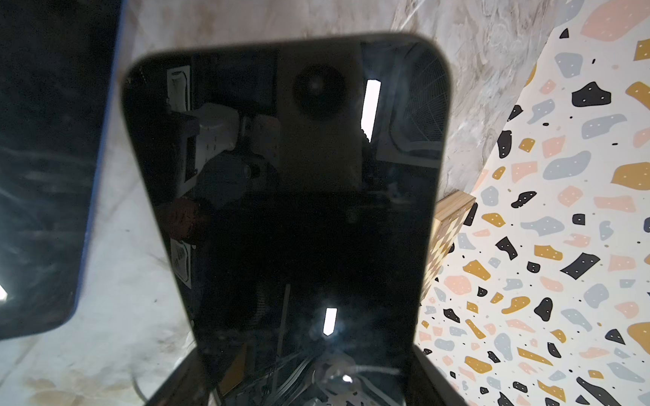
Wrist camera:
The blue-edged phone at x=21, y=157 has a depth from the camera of 3.0 inches.
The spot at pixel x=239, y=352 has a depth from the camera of 3.0 inches.
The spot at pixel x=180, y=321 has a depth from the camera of 6.3 inches.
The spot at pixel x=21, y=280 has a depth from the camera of 3.5 inches.
